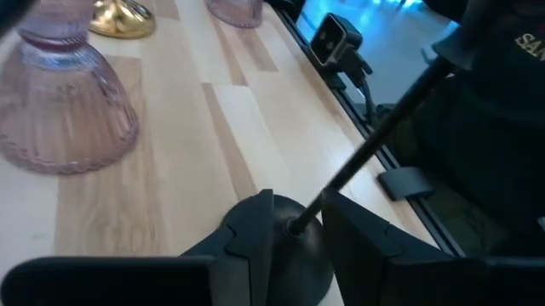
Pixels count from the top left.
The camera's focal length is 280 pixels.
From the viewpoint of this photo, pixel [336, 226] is 87 millimeters away.
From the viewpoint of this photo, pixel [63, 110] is 133 millimeters away.
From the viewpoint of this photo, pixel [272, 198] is 96 millimeters away.
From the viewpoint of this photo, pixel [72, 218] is 134 millimeters away.
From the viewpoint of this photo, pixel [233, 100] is 237 millimeters away.
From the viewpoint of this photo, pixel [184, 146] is 187 millimeters away.
